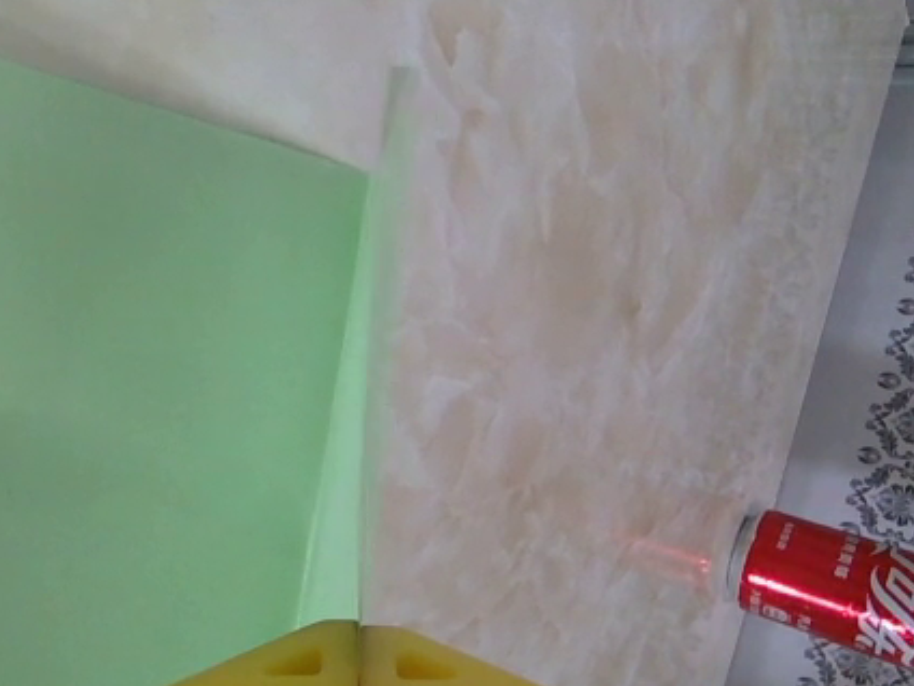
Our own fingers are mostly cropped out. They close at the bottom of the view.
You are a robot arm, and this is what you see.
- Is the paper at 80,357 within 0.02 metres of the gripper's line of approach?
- no
